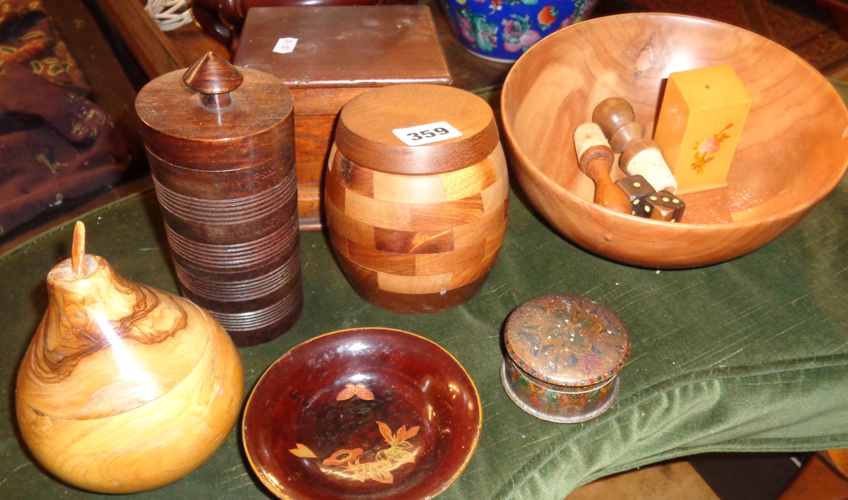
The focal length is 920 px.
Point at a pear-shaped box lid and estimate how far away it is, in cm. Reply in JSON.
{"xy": [108, 342], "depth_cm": 47.4}
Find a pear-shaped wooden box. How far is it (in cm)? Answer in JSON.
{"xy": [125, 381], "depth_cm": 47.3}
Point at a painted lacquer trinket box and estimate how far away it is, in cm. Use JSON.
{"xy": [563, 358], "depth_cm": 54.6}
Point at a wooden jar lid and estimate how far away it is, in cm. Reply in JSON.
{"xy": [415, 111], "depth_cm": 58.0}
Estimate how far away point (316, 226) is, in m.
0.727
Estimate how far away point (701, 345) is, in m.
0.634
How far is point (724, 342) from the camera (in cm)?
63.5
